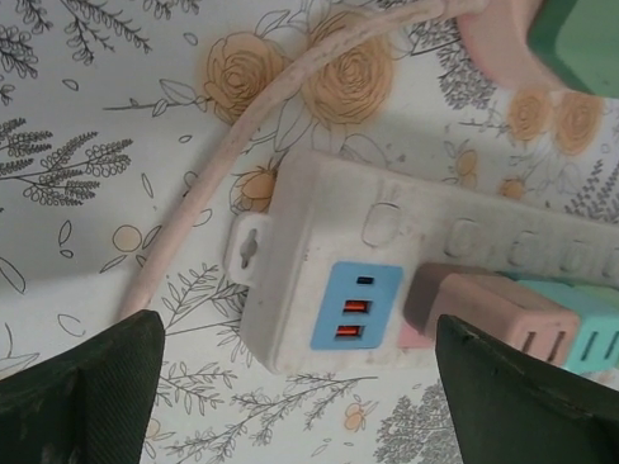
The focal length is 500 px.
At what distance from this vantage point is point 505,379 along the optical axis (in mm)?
97

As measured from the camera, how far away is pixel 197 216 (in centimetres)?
16.6

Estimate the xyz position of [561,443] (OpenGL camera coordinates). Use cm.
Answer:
(3.9, -3.3, -7.5)

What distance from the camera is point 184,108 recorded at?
6.20 inches

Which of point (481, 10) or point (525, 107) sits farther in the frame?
point (525, 107)

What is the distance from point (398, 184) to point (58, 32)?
0.112m

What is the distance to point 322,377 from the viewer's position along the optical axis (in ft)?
0.738

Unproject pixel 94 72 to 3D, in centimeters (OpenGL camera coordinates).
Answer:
(-6.1, 4.5, -14.2)

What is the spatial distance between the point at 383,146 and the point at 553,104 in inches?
4.16

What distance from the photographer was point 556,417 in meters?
0.077

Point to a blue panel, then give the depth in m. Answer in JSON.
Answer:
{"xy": [355, 303], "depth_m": 0.181}

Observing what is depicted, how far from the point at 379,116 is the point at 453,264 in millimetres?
65

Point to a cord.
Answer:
(197, 194)

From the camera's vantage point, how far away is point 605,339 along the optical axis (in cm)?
19.0

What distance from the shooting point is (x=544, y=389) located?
0.281 feet

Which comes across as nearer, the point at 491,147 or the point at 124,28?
the point at 124,28

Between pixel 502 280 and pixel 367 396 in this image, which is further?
pixel 367 396

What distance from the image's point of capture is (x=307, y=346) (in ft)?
0.568

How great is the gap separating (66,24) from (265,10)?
0.060 m
